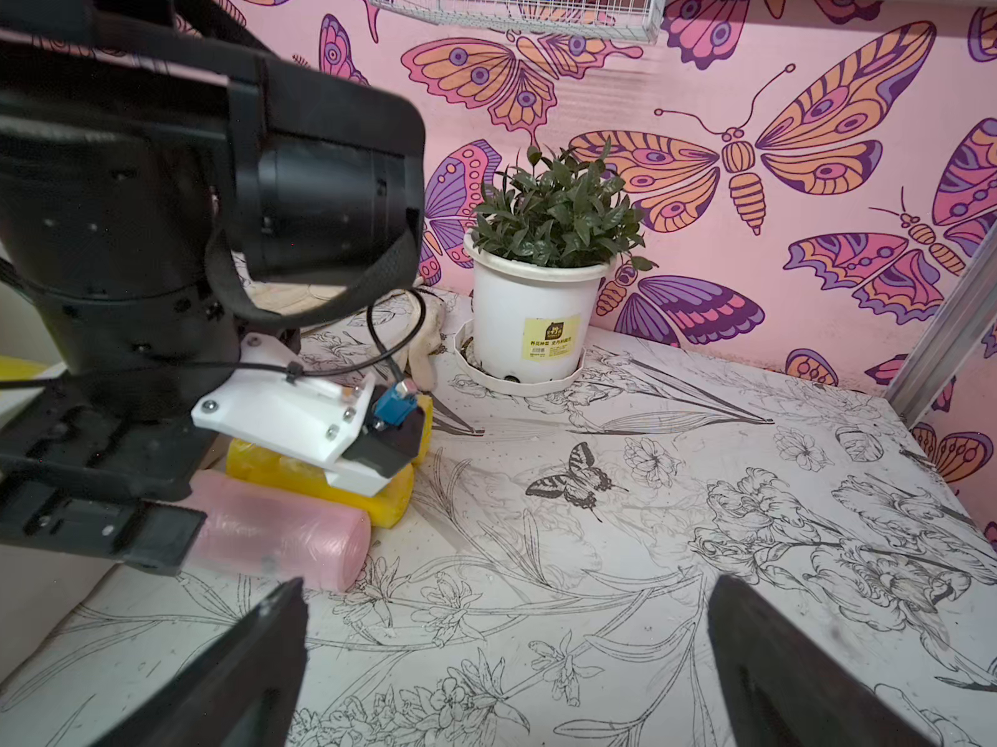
Comparing the white plant pot at <534, 304> with the pink roll, the fingertips are nearer to the pink roll.
